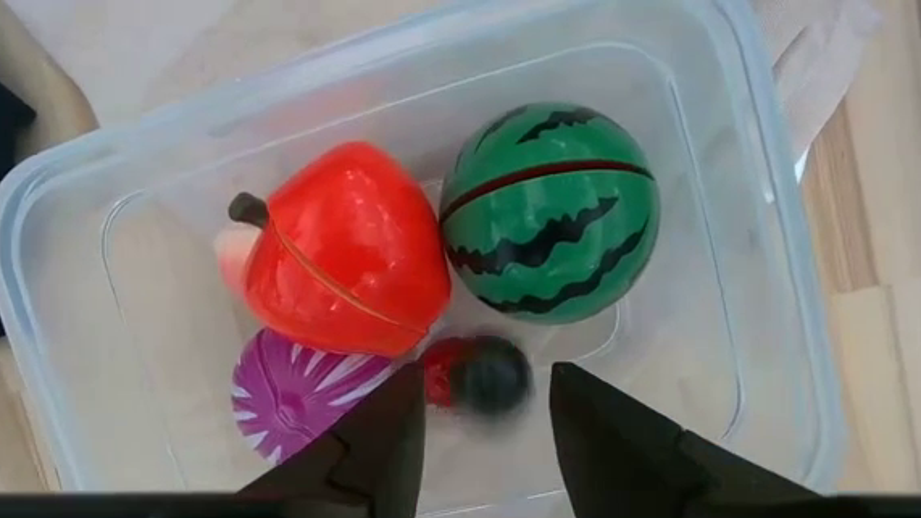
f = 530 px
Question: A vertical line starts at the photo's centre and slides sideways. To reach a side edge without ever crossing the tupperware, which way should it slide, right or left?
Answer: left

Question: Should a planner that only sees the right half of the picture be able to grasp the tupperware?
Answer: yes

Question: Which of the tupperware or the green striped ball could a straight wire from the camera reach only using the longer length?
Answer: the tupperware

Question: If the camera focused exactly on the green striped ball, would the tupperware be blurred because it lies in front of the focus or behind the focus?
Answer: behind the focus

